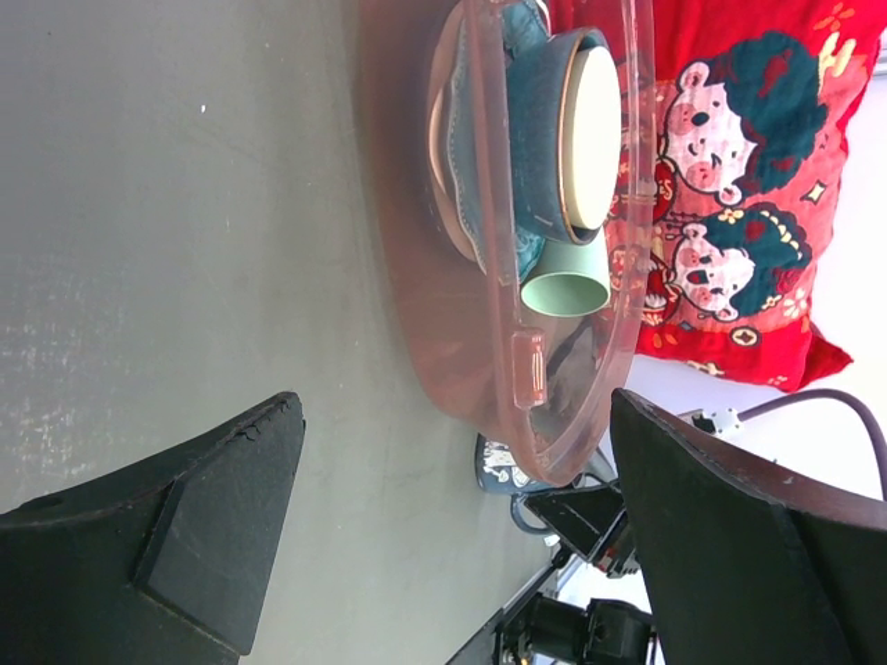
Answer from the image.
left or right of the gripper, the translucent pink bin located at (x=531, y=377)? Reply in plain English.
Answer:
Right for the translucent pink bin.
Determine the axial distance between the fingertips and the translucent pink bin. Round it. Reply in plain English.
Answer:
Close to 3 in.
